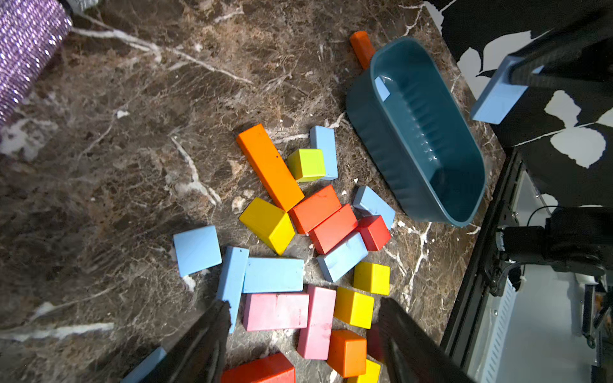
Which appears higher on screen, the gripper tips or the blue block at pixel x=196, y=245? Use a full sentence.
In the image, the blue block at pixel x=196, y=245 appears higher than the gripper tips.
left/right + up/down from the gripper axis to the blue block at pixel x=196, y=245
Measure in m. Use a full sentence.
To line the gripper up with the blue block at pixel x=196, y=245 in its own frame, it should move 0.080 m left and 0.024 m down.
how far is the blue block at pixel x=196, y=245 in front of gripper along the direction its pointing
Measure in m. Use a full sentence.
Moving straight along its axis, the tool tip reaches the level of the blue block at pixel x=196, y=245 after 0.066 m.
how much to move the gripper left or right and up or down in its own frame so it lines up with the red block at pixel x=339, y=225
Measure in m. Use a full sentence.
The sideways and vertical offset from the gripper's axis to the red block at pixel x=339, y=225 is 0.045 m right and 0.063 m down.
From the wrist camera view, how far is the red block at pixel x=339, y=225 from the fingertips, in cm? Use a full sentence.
The Euclidean distance from the gripper fingertips to the red block at pixel x=339, y=225 is 16.0 cm.
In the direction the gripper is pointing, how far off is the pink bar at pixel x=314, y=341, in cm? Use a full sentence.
Ignoring sideways offset, the pink bar at pixel x=314, y=341 is ahead of the fingertips along the gripper's axis by 6.0 cm.
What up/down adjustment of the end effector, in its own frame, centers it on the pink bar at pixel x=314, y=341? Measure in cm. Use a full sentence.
The up/down offset of the pink bar at pixel x=314, y=341 from the tool axis, in gripper coordinates, is 13.2 cm down.
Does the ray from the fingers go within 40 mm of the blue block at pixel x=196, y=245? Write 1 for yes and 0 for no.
0
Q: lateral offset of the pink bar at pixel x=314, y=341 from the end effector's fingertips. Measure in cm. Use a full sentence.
Centering the tool tip on the pink bar at pixel x=314, y=341 calls for a sideways translation of 1.3 cm right.
